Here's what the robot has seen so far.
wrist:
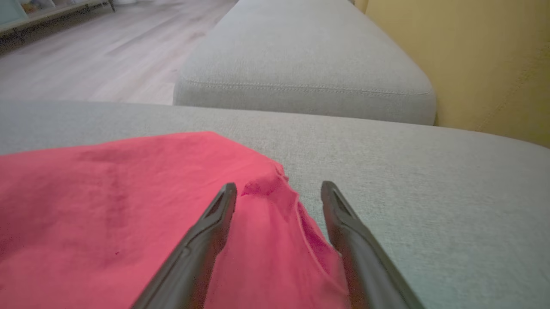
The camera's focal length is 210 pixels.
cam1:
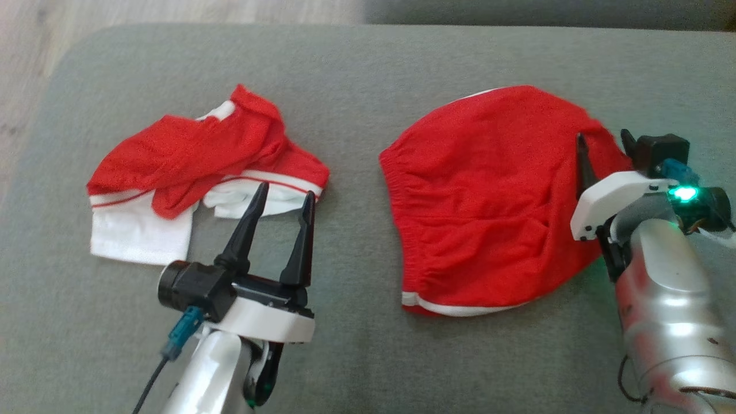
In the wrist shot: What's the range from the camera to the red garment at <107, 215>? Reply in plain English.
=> The depth is 12.7 cm.
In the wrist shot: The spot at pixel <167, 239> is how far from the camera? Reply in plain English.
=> 12.7 cm, roughly.
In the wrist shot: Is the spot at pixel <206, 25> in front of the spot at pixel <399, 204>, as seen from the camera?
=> nope
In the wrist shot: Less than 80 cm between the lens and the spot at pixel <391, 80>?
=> yep
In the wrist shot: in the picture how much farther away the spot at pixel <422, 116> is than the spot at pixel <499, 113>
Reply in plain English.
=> 8.1 cm.
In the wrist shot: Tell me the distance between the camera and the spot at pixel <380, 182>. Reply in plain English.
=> About 18.1 cm from the camera.
